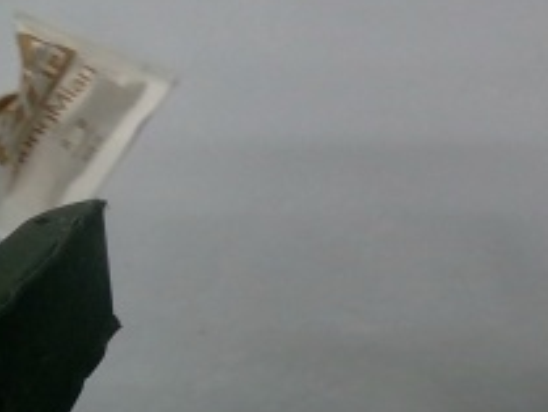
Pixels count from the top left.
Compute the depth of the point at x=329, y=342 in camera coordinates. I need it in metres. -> 0.135 m
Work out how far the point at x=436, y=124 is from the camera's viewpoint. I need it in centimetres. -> 16.5 cm
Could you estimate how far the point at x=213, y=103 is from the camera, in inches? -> 7.0 in
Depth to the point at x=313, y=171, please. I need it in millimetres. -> 160 mm
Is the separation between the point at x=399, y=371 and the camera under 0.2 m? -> Yes
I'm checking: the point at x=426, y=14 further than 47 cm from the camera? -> No
